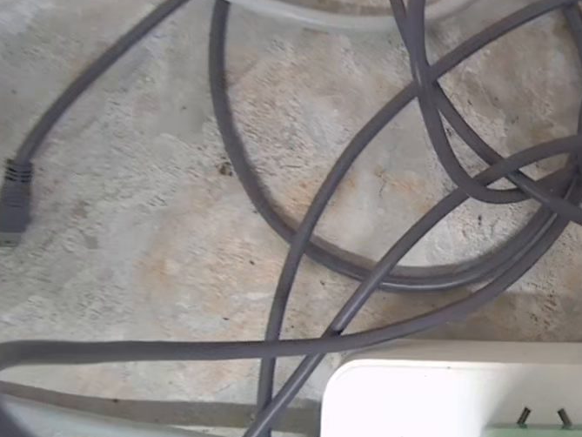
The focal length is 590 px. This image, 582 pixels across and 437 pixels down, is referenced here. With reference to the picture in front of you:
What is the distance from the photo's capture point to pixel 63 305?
271 millimetres

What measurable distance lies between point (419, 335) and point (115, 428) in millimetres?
115

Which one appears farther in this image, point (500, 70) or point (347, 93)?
point (347, 93)

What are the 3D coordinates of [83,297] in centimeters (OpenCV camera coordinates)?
(-7.5, 2.6, 26.9)

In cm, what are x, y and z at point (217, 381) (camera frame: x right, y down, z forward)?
(-2.3, 5.6, 24.8)

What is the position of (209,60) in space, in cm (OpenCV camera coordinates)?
(-3.0, -5.9, 24.7)

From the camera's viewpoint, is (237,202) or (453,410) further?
(237,202)

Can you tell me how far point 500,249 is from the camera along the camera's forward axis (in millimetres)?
205

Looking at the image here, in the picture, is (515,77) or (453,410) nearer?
(453,410)

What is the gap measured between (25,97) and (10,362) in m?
0.10

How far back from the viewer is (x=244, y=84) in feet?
0.81

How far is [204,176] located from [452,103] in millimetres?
103

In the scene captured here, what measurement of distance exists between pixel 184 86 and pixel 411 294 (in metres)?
0.12

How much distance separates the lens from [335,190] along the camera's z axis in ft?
0.75

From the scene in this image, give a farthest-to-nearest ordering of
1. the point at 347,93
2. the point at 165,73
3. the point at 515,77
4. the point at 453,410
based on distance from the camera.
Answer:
the point at 165,73 → the point at 347,93 → the point at 515,77 → the point at 453,410

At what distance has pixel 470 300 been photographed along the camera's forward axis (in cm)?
20.1

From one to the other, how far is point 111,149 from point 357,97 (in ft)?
0.33

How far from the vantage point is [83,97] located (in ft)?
0.89

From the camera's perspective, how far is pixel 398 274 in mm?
220

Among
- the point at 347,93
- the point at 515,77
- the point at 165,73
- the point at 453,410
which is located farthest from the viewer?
the point at 165,73

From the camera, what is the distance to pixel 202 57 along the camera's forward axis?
25.3cm

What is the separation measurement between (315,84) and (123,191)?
0.09 metres

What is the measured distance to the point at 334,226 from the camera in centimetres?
23.3
